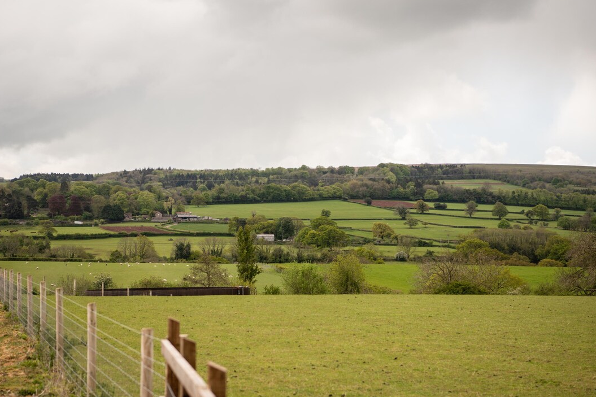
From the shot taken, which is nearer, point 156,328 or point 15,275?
point 156,328

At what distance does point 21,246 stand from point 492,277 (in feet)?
219

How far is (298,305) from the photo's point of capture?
2808 centimetres

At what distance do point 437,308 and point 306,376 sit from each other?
17.2 m

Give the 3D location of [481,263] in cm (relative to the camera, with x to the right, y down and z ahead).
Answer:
(1977, 703, 5534)

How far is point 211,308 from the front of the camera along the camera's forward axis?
83.6ft

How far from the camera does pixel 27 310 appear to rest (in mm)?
14458

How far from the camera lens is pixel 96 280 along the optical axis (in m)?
53.5

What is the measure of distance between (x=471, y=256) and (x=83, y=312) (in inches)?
1932

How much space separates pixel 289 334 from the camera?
17741mm

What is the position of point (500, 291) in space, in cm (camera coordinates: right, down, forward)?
(1898, 871, 4809)

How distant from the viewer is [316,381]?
11.5 meters

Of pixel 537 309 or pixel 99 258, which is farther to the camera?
pixel 99 258

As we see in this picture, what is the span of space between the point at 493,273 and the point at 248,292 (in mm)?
25889

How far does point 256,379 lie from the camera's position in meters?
11.5

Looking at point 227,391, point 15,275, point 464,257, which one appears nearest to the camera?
point 227,391

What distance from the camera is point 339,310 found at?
25.5m

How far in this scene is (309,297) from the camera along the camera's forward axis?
33.8 m

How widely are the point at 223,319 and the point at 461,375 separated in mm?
11390

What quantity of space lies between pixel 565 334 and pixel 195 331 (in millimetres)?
13461

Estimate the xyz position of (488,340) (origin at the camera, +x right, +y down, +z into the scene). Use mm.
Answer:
(6433, 4801, 17260)

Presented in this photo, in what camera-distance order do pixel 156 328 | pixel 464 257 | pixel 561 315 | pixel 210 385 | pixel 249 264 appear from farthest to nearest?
pixel 464 257, pixel 249 264, pixel 561 315, pixel 156 328, pixel 210 385

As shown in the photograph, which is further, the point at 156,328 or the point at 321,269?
the point at 321,269
